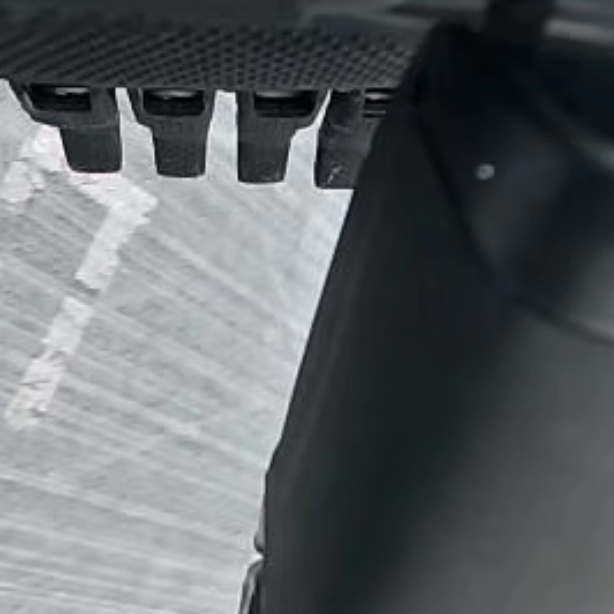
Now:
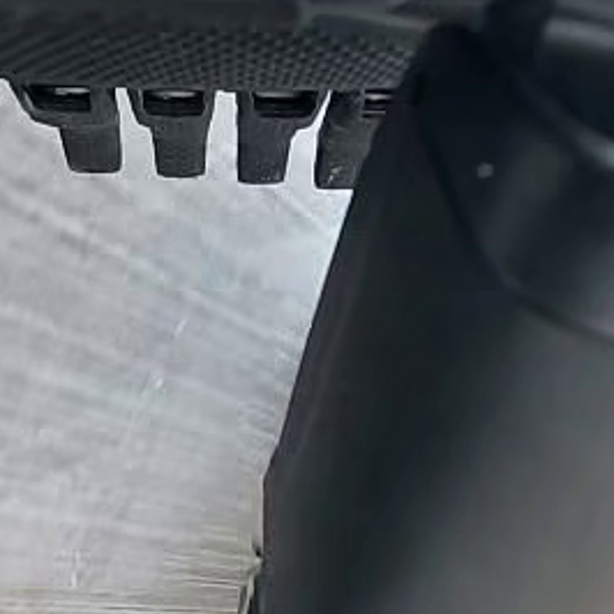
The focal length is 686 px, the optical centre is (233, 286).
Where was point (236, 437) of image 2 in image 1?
hidden
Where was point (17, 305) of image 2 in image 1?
[143, 505]
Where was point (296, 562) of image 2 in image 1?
on the gripper
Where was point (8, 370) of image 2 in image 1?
[134, 561]
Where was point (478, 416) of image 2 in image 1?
on the gripper
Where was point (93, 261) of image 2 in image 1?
[204, 459]
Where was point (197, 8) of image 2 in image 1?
on the gripper
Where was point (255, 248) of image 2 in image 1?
hidden
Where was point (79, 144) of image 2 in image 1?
on the gripper
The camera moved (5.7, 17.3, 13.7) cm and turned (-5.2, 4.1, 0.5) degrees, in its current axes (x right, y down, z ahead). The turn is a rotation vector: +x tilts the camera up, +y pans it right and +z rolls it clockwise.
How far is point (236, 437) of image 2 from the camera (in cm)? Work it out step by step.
Same point in image 1: hidden, so can't triangulate
Estimated depth ≈ 100.1 cm
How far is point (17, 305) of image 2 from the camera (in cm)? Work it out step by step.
Same point in image 1: (143, 505)
Lens distortion: small
With the camera's turn undone = (143, 505) rotated by (5.2, -4.1, -0.5) degrees = (97, 441)
Disparity in y = 441 − 305 = 136 px
Pixels from centre = 441 − 286 = 155 px
Depth = (focal length × move down − pixels from centre × move ahead) / disparity = (686 × 17.3 − 155 × 13.7) / 136 = (11867.8 − 2123.5) / 136 = 9744.3 / 136 = 71.6 cm
